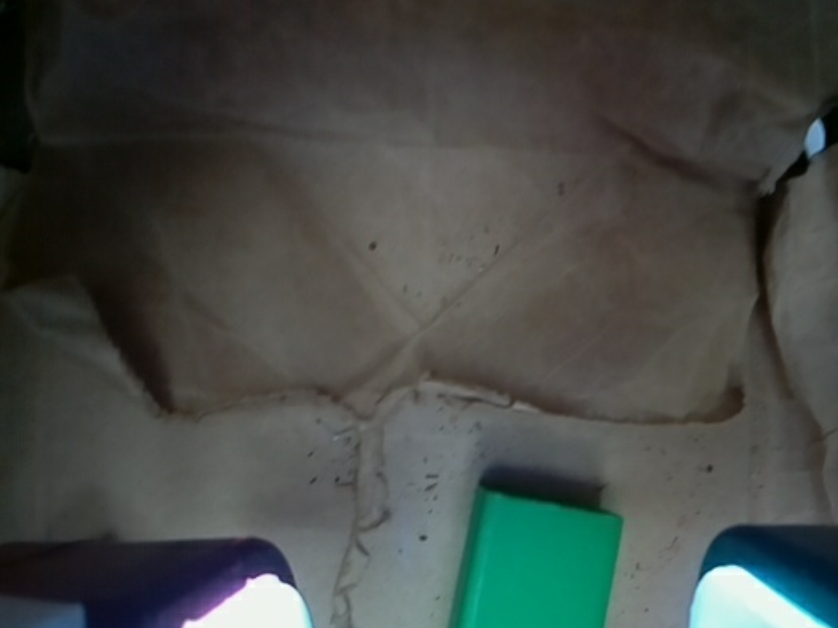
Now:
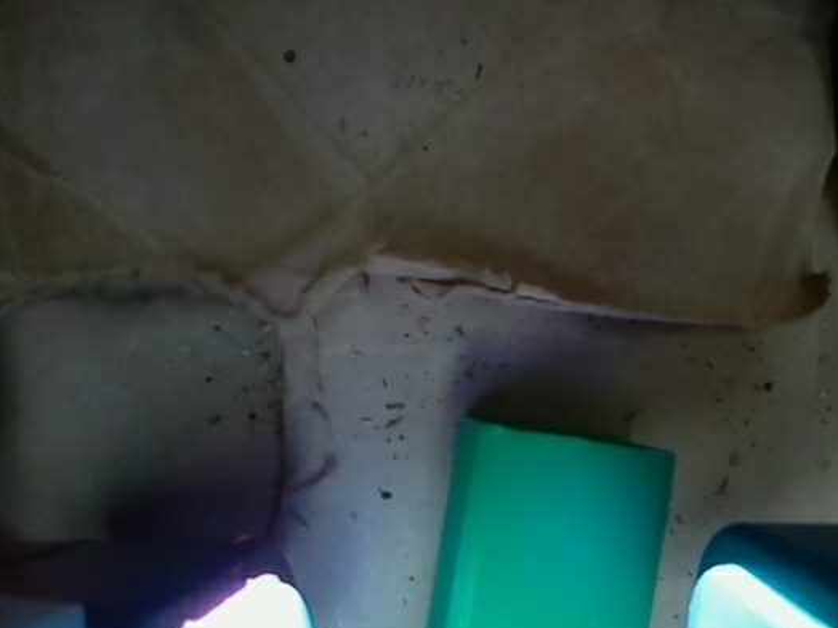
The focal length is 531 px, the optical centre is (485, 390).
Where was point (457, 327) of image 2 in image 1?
[476, 423]
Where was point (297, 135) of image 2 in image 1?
[375, 299]
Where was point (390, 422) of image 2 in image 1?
[428, 487]
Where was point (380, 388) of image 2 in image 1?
[422, 464]
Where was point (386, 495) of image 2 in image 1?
[423, 538]
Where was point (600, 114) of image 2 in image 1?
[577, 282]
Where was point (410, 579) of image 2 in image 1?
[437, 598]
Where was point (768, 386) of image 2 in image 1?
[709, 468]
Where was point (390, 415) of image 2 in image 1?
[428, 482]
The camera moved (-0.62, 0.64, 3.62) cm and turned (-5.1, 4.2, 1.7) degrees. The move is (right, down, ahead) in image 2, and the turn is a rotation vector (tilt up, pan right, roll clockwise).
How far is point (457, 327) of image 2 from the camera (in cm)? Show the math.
Same point in image 1: (476, 423)
Lens distortion: small
With the camera's turn undone = (476, 423) rotated by (5.1, -4.2, -1.7) degrees = (437, 377)
Disparity in y = 377 - 327 = 50 px
Pixels from centre = 377 - 390 = -13 px
Depth = (focal length × move down - pixels from centre × move ahead) / disparity = (531 × 0.64 - (-13) × 3.62) / 50 = (339.84 - (-47.06)) / 50 = 386.9 / 50 = 7.7 cm
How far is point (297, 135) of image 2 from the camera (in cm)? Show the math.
Same point in image 1: (375, 299)
Lens distortion: small
With the camera's turn undone = (375, 299) rotated by (5.1, -4.2, -1.7) degrees = (328, 251)
Disparity in y = 251 - 135 = 116 px
Pixels from centre = 251 - 390 = -139 px
Depth = (focal length × move down - pixels from centre × move ahead) / disparity = (531 × 0.64 - (-139) × 3.62) / 116 = (339.84 - (-503.18)) / 116 = 843.02 / 116 = 7.3 cm
